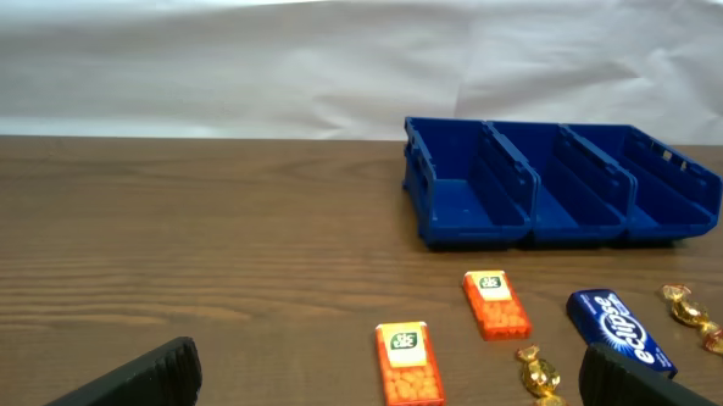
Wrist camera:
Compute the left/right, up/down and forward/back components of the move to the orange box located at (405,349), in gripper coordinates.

Right by 0.007 m, down by 0.128 m and forward by 0.135 m

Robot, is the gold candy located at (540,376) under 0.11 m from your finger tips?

No

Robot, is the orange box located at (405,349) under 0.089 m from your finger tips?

No

